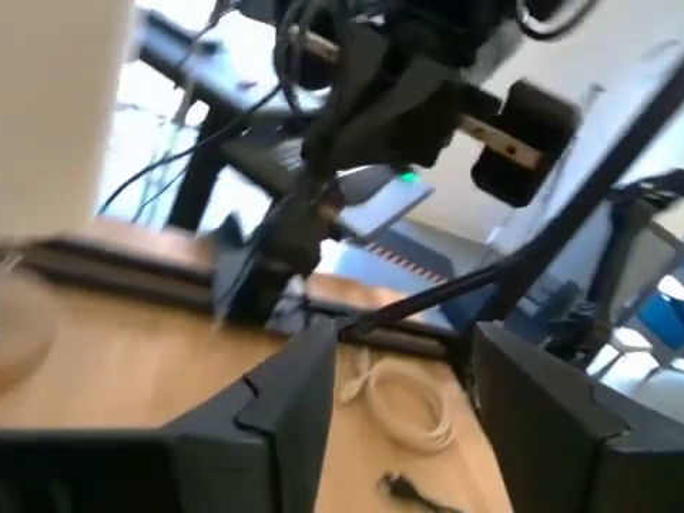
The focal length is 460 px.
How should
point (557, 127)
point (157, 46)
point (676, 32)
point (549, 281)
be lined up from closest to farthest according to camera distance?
point (557, 127), point (157, 46), point (549, 281), point (676, 32)

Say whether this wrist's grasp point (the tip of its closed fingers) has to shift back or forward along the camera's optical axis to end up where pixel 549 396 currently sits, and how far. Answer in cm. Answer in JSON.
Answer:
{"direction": "back", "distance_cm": 4.1}

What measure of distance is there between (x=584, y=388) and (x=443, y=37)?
0.235 meters

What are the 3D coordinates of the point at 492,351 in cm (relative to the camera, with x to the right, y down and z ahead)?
(3.0, 1.9, 9.0)

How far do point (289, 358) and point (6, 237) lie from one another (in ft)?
1.073

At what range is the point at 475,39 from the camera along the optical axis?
261mm

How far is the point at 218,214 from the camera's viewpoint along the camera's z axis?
103.1 centimetres

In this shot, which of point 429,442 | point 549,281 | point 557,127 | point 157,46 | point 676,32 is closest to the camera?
point 557,127

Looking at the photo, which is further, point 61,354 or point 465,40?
point 61,354

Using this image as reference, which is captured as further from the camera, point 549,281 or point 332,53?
point 549,281

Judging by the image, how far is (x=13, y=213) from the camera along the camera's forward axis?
31.6cm

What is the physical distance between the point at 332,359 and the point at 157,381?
455 mm

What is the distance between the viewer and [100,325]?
517 millimetres

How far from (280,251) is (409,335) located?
0.311 meters

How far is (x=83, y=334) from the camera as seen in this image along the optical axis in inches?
19.63

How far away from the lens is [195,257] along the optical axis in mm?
670

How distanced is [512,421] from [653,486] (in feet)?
0.115

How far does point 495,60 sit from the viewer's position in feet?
0.977

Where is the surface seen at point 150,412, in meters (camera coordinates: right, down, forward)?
(-0.189, 0.155, 0.461)

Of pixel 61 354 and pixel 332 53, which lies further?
pixel 61 354

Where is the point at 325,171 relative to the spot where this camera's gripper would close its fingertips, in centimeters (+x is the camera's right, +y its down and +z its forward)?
(-2.2, -6.1, 11.5)

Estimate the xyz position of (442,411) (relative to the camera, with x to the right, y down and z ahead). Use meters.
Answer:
(0.142, 0.218, 0.643)

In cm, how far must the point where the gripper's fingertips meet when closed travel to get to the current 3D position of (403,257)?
307.9

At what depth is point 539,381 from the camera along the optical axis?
7.3 cm

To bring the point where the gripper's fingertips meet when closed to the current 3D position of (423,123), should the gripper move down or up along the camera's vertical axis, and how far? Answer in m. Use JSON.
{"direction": "up", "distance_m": 0.092}

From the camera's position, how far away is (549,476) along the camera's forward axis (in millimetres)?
69

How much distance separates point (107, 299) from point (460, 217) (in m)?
3.480
